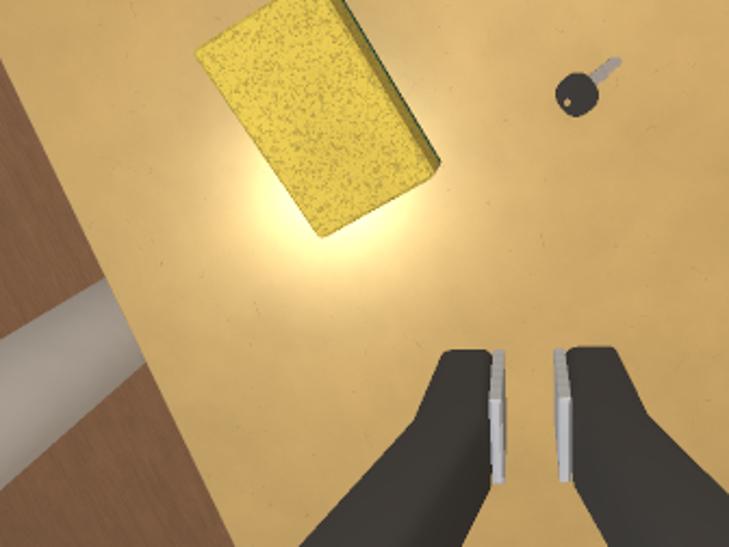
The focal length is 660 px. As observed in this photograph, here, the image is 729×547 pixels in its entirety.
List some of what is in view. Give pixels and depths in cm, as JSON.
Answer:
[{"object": "key", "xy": [584, 87], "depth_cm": 32.5}, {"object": "sponge", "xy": [320, 105], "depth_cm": 33.4}]

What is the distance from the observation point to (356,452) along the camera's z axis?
1.449 ft

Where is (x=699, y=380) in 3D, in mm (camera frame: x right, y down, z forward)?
(202, 66, 371)

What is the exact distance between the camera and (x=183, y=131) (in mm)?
390

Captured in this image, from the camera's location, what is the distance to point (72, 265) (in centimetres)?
157.0

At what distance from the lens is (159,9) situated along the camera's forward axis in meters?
0.37

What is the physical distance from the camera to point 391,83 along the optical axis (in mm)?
347

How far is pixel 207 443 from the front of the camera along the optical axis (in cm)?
46.3

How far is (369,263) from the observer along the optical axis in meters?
0.39

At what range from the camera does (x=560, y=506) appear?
424 millimetres
